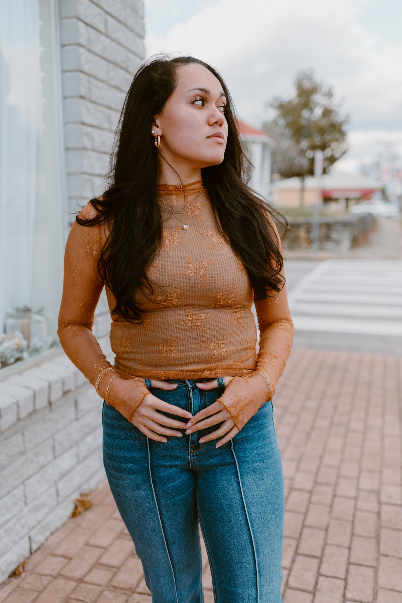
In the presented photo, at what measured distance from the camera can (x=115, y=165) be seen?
1.71 meters

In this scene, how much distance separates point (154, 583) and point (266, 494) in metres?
0.45

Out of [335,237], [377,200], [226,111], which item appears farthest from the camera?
[377,200]

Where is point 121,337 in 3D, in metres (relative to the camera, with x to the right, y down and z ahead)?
(-0.24, 0.11, 1.50)

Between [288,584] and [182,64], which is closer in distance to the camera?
[182,64]

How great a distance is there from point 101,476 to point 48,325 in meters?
1.04

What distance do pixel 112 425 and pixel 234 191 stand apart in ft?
2.76

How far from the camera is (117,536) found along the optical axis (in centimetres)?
272

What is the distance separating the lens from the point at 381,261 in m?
15.1

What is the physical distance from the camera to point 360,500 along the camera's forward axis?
3109mm

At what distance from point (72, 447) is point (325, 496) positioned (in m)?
1.61

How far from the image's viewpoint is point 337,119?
109 feet

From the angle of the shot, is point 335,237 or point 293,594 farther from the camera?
point 335,237

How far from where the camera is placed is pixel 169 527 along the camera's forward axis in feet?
4.72

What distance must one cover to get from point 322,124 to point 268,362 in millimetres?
34581

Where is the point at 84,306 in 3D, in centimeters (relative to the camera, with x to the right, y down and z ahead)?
(-37, 2, 158)

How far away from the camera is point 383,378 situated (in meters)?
5.41

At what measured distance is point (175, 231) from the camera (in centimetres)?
150

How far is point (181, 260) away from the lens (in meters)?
1.44

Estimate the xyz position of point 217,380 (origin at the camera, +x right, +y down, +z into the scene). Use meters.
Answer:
(0.05, 0.22, 1.39)

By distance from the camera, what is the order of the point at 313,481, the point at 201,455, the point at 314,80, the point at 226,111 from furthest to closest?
1. the point at 314,80
2. the point at 313,481
3. the point at 226,111
4. the point at 201,455

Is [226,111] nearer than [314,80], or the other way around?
[226,111]

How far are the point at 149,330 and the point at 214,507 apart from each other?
0.53m
